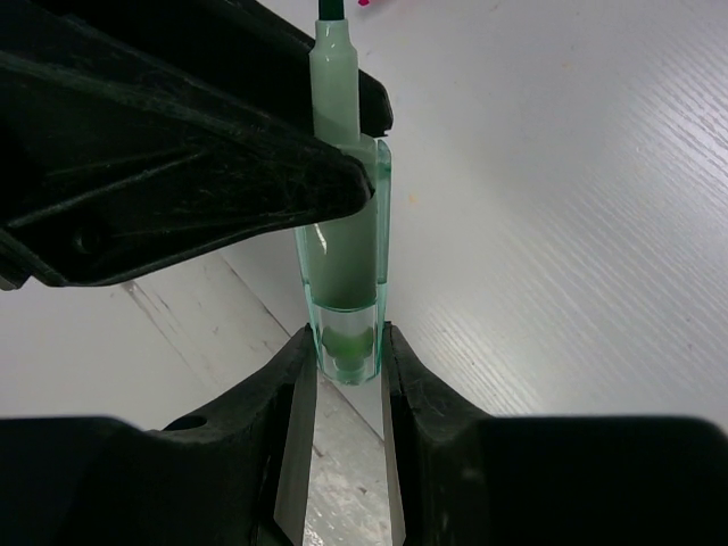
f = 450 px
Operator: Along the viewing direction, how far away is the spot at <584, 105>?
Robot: It's roughly 9.8 in from the lens.
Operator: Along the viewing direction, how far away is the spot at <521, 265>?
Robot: It's roughly 10.9 in from the lens.
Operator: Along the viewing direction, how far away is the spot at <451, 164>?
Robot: It's roughly 11.1 in from the lens.
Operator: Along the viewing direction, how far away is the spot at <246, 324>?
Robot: It's roughly 14.4 in from the lens.
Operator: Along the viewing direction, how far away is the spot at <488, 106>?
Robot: It's roughly 10.5 in from the lens.
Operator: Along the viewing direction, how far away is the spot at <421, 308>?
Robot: It's roughly 12.0 in from the lens.
